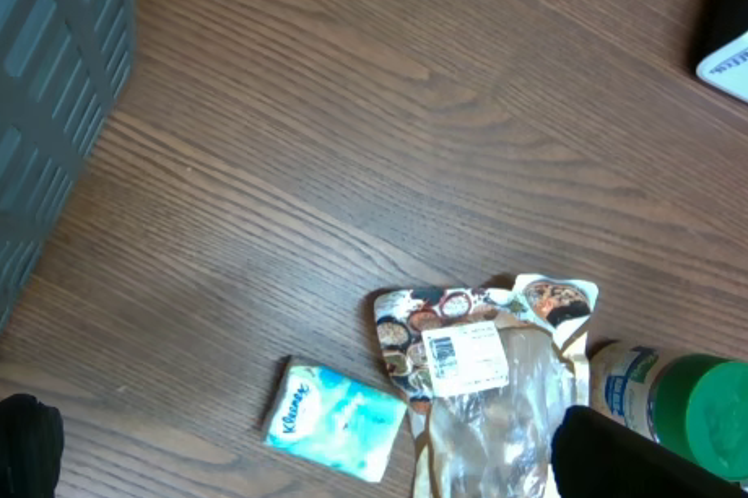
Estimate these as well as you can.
- Using depth, how far is the glossy teal tissue pack near (334, 419) from the green-lidded jar near (698, 401) in cm? Round it. Leave out the unit.
= 20
- How far should the jaws open to grab the glossy teal tissue pack in cm? Round it. Leave out the unit.
= 5
- Along its longest axis, how long is the glossy teal tissue pack in cm? Round it. Leave out the unit.
= 7
- Please tell me the depth of the green-lidded jar as seen from the camera. Give it in cm. Round it. Leave out the unit.
= 29
